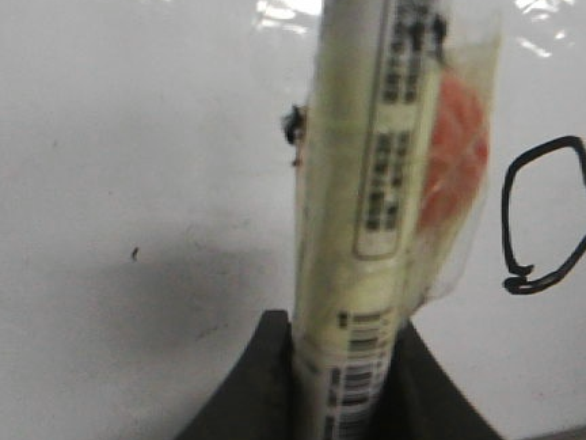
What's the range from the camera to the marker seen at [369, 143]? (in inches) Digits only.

2.9

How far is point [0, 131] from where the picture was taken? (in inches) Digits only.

5.4

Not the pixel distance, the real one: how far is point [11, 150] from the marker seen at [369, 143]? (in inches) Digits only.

3.6

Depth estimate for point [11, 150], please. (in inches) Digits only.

5.5

